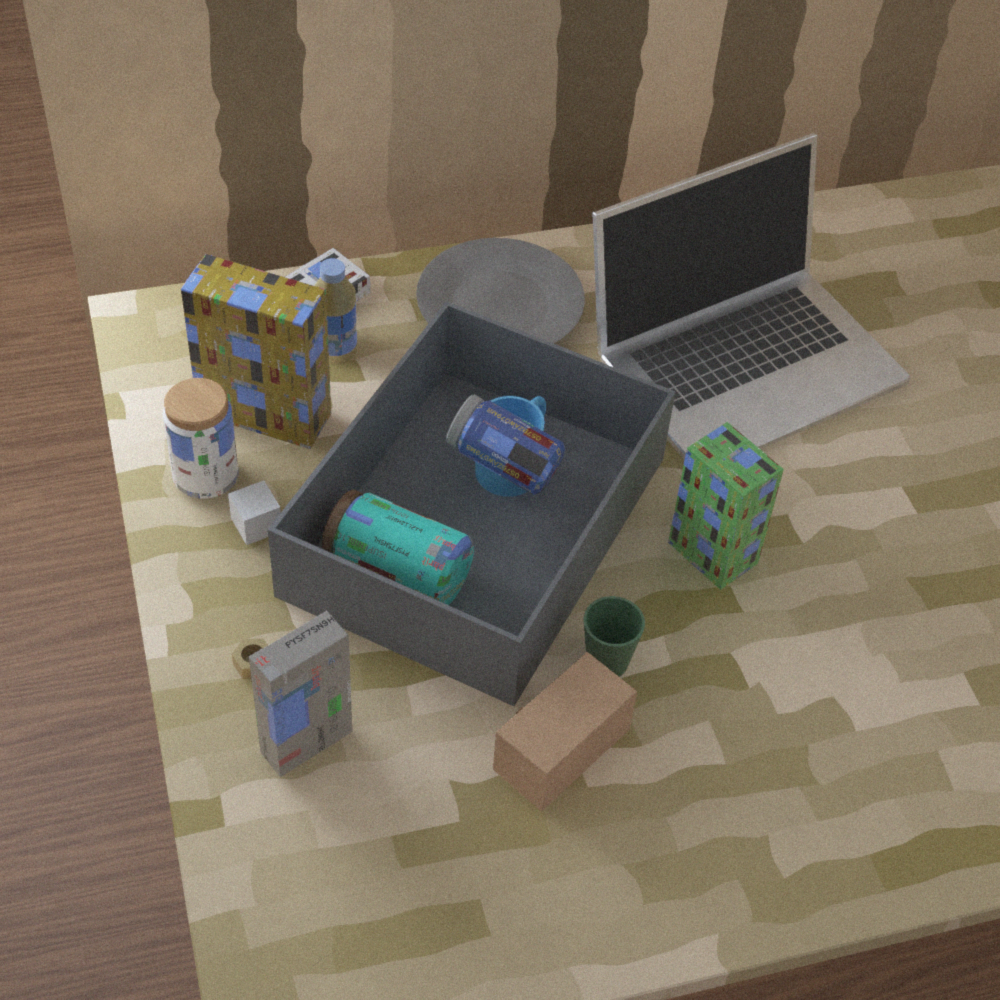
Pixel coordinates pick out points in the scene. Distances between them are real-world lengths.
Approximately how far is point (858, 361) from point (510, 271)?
0.47 meters

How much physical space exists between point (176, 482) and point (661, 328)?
64.6 centimetres

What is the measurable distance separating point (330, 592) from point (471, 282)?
0.57m

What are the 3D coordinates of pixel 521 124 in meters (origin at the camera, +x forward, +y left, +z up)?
(2.271, -0.029, 0.506)

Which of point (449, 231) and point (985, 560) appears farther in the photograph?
point (449, 231)

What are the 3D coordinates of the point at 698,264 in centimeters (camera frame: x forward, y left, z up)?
(212.7, -25.0, 29.7)

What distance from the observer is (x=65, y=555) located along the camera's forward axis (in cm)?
269.8

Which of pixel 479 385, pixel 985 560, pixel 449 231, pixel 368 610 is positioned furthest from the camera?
pixel 449 231

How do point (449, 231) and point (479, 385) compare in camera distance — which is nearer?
point (479, 385)

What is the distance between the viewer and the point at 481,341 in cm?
203.1

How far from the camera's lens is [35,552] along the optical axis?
2.70 m

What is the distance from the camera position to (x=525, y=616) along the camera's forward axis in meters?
1.87

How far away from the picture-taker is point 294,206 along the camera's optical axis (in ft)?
7.47

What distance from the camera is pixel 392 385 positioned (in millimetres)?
1946

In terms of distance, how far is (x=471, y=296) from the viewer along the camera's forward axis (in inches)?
86.34

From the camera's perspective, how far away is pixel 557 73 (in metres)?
2.22

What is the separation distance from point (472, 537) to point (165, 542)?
0.35m
